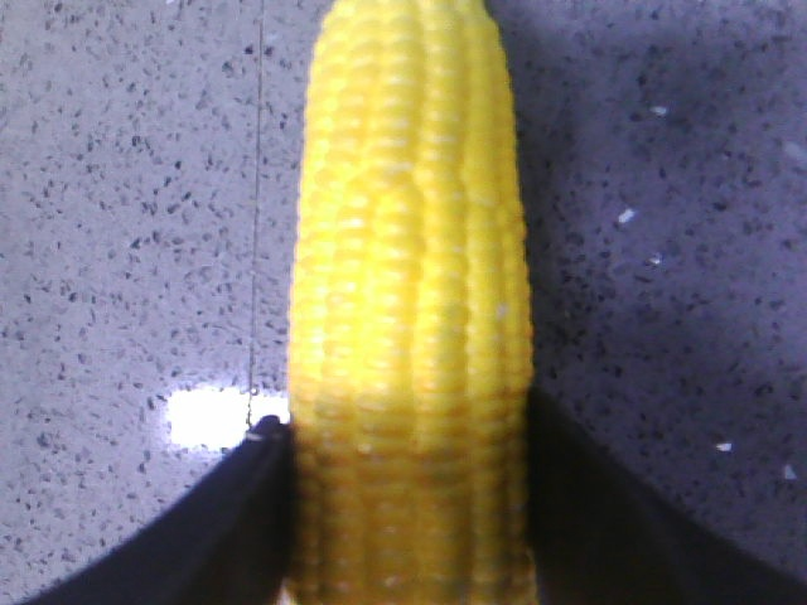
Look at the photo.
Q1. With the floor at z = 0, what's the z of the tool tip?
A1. 3.2 cm

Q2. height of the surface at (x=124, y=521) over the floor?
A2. 0.0 cm

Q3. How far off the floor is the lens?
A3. 14.8 cm

